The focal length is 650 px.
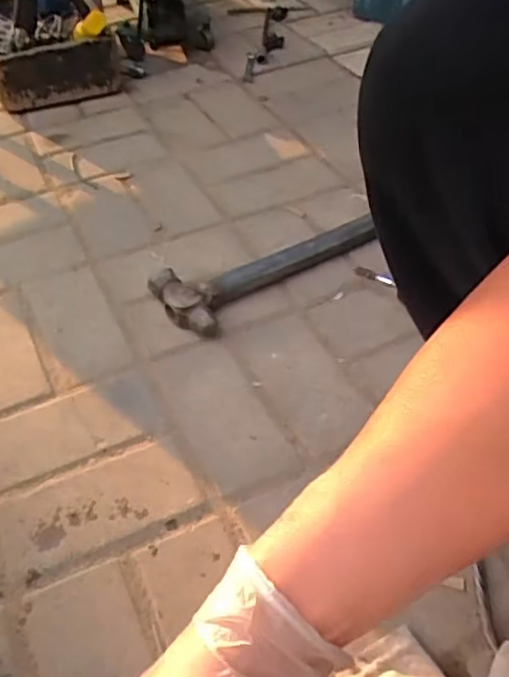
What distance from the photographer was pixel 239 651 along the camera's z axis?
0.251 meters

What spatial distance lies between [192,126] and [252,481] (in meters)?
0.667

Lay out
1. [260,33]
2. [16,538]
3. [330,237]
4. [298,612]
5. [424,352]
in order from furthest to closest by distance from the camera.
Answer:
[260,33], [330,237], [16,538], [424,352], [298,612]

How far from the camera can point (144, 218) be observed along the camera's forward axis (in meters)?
0.890

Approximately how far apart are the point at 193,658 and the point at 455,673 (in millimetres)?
329

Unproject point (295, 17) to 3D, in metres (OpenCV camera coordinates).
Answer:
(0.080, -0.640, 1.310)

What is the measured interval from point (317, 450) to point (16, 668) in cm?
32.6

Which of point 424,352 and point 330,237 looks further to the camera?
point 330,237

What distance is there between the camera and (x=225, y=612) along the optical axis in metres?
0.258

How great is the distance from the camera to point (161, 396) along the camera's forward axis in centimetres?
68.3

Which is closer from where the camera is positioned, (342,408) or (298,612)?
(298,612)

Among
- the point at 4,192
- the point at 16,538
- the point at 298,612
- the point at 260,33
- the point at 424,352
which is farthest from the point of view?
the point at 260,33

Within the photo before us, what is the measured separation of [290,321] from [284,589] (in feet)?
1.682

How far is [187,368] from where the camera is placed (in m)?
0.711

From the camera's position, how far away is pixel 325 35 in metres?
1.240

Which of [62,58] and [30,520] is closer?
[30,520]

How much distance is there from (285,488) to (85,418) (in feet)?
0.713

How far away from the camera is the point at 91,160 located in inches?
38.73

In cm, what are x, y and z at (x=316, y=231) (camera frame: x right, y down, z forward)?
(8.1, -14.2, 87.0)

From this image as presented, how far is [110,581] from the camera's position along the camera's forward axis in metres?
0.546

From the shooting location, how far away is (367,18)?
129.2 cm

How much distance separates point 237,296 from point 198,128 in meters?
0.417

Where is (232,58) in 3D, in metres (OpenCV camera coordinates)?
(-0.042, -0.522, 1.215)
